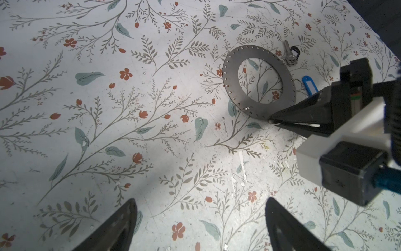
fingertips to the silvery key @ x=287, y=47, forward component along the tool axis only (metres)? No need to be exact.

0.25

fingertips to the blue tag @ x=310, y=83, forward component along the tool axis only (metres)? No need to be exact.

0.21

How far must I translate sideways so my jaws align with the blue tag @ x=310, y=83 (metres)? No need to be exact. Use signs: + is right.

0.22

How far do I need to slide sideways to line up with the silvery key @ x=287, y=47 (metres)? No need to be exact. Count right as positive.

0.18

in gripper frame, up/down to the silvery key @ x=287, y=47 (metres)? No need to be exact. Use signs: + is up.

0.09

